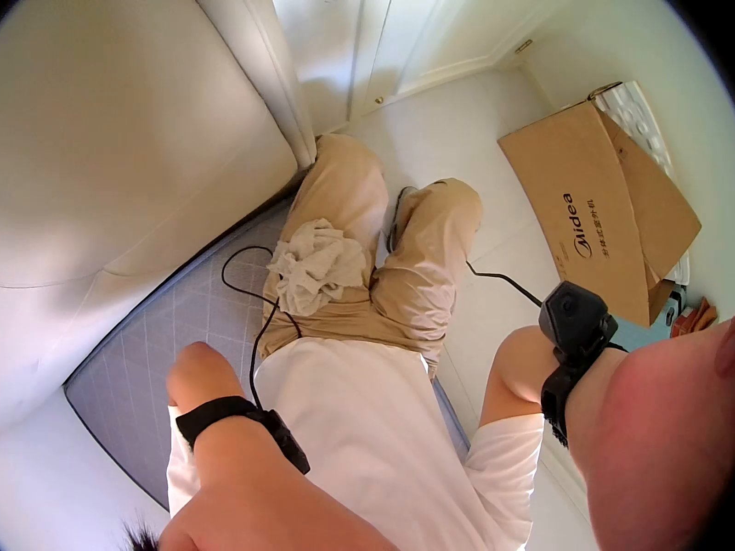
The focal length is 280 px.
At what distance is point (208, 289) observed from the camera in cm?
63.1

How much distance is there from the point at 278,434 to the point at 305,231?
1.095 ft

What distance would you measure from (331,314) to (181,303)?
42.2 cm

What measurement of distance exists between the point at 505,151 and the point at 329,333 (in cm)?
110.8

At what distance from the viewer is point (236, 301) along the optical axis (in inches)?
25.57

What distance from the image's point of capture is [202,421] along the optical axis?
0.149m

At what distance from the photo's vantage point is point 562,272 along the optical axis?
113.8cm

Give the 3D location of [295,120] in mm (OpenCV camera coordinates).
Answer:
(-91, -210, 329)

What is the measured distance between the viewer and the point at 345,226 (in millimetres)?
512

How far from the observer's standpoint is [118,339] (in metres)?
0.604

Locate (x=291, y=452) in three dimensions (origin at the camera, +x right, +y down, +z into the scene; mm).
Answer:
(-58, 142, 189)

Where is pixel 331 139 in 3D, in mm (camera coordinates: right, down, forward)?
(-64, -262, 495)

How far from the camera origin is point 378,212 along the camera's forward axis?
0.565m

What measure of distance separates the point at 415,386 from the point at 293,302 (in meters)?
0.252

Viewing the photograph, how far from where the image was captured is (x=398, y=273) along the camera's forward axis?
1.922 feet

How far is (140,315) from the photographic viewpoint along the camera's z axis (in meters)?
0.604
